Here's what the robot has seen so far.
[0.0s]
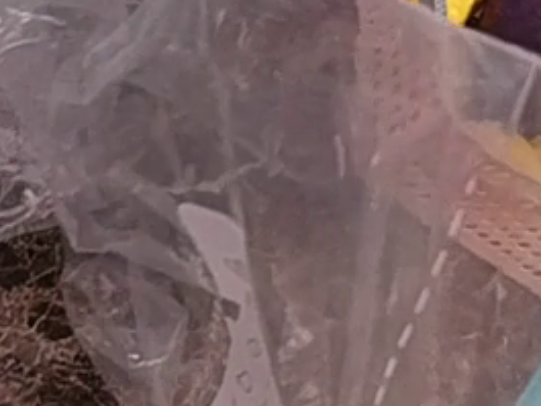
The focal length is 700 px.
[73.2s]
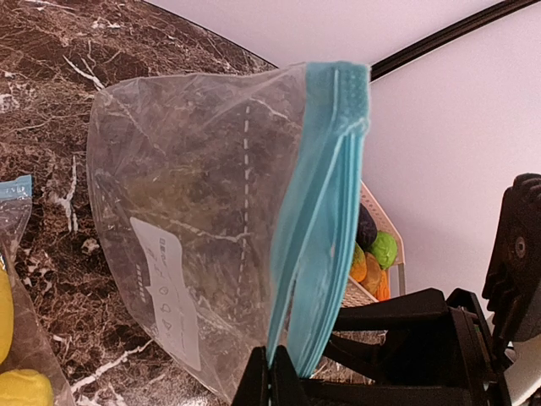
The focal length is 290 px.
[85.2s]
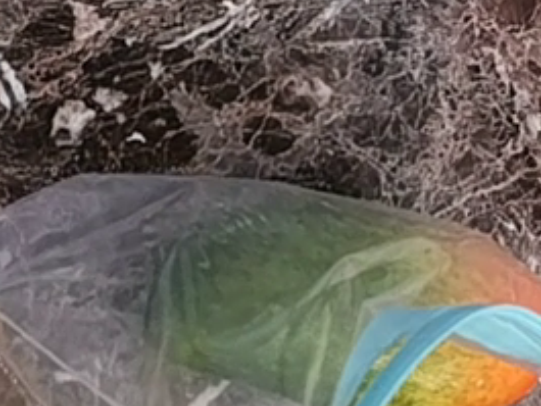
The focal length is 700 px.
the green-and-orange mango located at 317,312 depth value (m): 0.171
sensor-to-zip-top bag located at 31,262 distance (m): 0.202
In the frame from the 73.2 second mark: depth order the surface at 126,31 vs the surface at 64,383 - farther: surface at 126,31
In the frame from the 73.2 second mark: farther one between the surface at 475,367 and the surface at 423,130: surface at 423,130
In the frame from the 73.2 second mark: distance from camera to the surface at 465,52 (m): 0.563
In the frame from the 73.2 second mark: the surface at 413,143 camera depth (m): 0.672
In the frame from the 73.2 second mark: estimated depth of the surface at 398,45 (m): 0.638
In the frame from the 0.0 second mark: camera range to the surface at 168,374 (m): 0.278
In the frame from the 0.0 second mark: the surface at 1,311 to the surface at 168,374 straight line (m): 0.074
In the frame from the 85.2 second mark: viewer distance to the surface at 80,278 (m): 0.201
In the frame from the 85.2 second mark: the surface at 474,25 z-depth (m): 0.299
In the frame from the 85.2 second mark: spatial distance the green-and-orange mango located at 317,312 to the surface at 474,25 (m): 0.184
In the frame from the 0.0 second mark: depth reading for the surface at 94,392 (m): 0.254
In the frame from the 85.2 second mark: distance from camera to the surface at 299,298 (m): 0.176
